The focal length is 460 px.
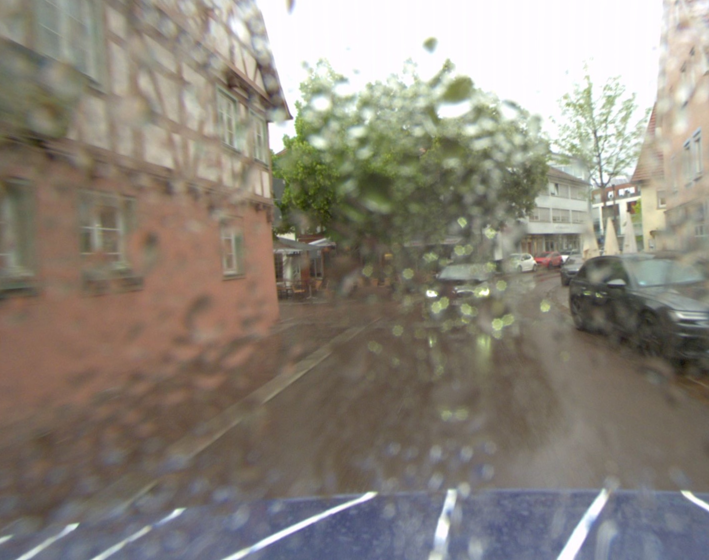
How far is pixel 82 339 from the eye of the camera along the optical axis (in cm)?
637

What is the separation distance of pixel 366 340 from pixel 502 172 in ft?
60.5

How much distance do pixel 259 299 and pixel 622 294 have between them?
8.04 meters

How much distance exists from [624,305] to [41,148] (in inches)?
290

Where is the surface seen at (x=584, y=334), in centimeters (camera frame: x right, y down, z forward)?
(441, 105, 797)

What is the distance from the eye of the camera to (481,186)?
26.5 meters

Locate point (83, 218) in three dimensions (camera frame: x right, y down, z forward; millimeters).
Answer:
(-3322, -806, 6735)

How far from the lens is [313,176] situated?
19293mm

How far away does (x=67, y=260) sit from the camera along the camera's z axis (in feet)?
20.2

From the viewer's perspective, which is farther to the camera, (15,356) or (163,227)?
(163,227)

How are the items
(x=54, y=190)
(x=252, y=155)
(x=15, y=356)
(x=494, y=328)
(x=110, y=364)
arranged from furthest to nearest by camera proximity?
(x=252, y=155)
(x=494, y=328)
(x=110, y=364)
(x=54, y=190)
(x=15, y=356)

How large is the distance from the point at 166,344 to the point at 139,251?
1508 millimetres

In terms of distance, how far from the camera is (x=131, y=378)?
7117 millimetres

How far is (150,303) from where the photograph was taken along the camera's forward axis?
7580 millimetres

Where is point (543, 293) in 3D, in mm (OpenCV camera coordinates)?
(7817, 586, 17495)

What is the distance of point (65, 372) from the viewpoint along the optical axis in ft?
20.1

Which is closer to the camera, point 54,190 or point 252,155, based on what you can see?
point 54,190

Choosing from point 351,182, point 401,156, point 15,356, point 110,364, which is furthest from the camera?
point 401,156

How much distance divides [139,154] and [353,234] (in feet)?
47.6

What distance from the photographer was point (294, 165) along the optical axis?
18.3 meters

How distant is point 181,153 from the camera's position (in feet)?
27.0

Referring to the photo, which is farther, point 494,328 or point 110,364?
point 494,328

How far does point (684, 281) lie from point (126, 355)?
866 centimetres
